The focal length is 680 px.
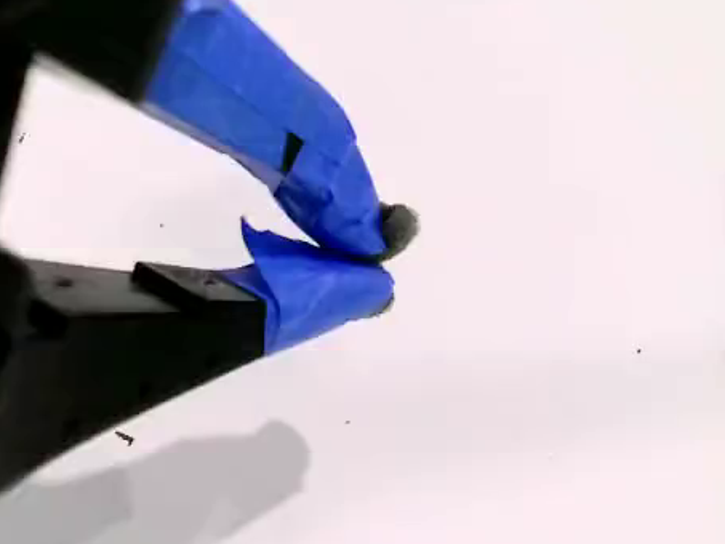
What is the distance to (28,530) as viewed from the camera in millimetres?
159

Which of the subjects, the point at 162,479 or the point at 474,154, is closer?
the point at 162,479

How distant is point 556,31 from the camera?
0.971 feet

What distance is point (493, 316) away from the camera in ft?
0.651

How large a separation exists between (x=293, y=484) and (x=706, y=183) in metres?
0.184

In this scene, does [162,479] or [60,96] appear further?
[60,96]

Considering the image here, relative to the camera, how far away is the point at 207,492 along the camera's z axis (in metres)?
0.164

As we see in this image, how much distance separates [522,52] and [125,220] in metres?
0.174

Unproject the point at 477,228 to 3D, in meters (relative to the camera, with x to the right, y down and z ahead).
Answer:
(0.038, -0.016, 0.223)

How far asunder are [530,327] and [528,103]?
0.385ft

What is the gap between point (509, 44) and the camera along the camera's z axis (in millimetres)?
290

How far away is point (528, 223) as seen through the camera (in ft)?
0.740

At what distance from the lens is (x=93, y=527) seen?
15.9 cm

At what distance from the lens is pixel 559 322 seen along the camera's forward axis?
197 mm

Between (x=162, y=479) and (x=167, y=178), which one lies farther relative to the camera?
(x=167, y=178)

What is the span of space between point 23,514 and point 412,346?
0.096m

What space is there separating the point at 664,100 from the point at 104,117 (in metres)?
0.211

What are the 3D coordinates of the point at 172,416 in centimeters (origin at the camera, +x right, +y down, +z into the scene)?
(-4.5, 3.9, 17.6)

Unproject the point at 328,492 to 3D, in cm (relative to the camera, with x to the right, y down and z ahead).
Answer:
(-0.7, 5.7, 16.4)

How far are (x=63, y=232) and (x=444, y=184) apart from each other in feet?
0.386

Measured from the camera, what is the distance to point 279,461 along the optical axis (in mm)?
169
